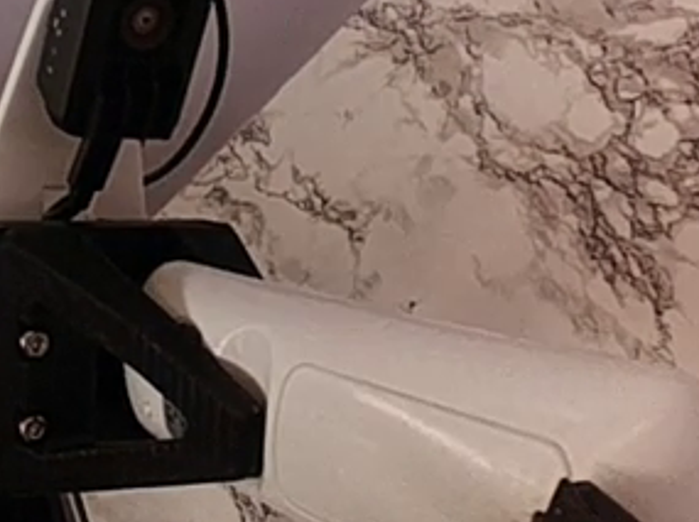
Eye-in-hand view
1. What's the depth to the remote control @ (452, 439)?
12.2 centimeters.
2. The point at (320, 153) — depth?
54.4 centimeters.
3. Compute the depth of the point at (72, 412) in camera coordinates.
19.2 centimeters.
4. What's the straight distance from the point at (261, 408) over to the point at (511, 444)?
5.6 centimeters.
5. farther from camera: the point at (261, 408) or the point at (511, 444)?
The point at (261, 408).
